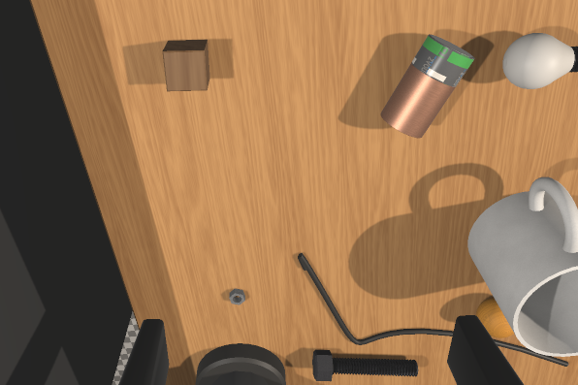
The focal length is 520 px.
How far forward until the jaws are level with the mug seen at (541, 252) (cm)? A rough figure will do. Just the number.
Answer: 22
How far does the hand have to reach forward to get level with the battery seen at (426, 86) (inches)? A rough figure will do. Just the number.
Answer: 10
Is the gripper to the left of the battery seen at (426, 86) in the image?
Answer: Yes
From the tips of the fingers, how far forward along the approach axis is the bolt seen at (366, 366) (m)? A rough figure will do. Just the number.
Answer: 0.28
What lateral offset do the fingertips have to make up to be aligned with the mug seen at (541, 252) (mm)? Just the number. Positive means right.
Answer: +189
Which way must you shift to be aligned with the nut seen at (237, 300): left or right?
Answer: left
